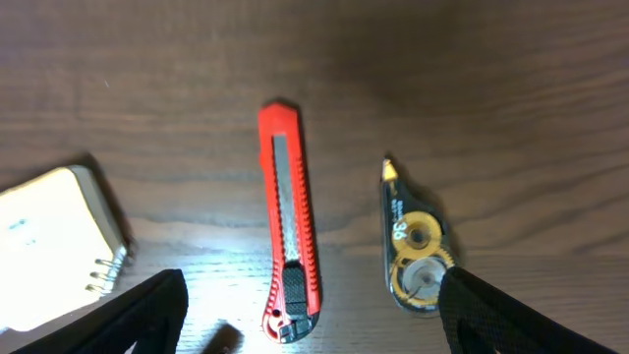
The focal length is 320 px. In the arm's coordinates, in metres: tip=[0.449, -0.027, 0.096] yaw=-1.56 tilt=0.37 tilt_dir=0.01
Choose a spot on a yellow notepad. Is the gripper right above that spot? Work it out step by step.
Yellow notepad: pixel (62, 244)
Spot straight below the gripper: (312, 222)
Offset right in the picture ≈ -0.144 m
Offset up in the picture ≈ -0.010 m
Picture right, in the arm's axes = (cos(yaw), sin(yaw)) = (cos(-1.56), sin(-1.56)) = (0.011, -1.000)
Picture up, in the arm's axes = (-sin(yaw), cos(yaw)) = (1.000, 0.011)
Move = offset right · picture right + offset up · picture up = -0.144 · (0.011, -1.000) + (-0.010) · (1.000, 0.011) = (-0.012, 0.144) m
Target = tip + move = (0.449, -0.027) + (-0.012, 0.144) = (0.437, 0.117) m
Length of the move = √((-0.012)² + 0.144²) = 0.144 m
Lined up (within 0.02 m)? 0.144 ≥ 0.02, so no
